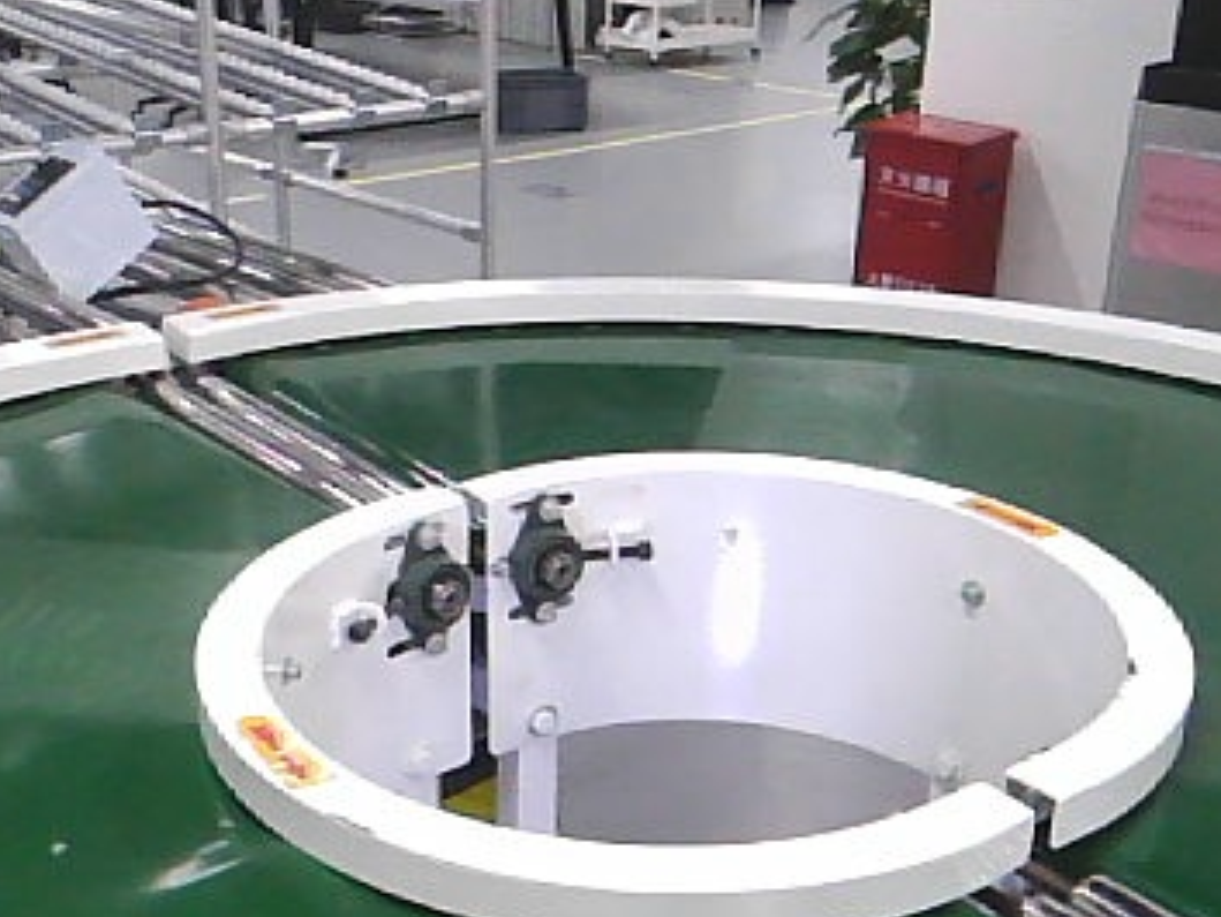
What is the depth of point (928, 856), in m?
0.866
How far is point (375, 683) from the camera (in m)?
1.286
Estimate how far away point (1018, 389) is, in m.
1.750
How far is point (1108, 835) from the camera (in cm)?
95.2
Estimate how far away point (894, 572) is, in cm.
132.1
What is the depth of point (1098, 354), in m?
1.713
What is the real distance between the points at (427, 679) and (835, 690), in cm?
33.7
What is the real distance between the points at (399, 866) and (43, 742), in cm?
28.8
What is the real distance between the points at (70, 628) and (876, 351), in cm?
96.6
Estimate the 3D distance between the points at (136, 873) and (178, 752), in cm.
11.0
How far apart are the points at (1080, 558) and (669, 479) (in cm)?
32.5
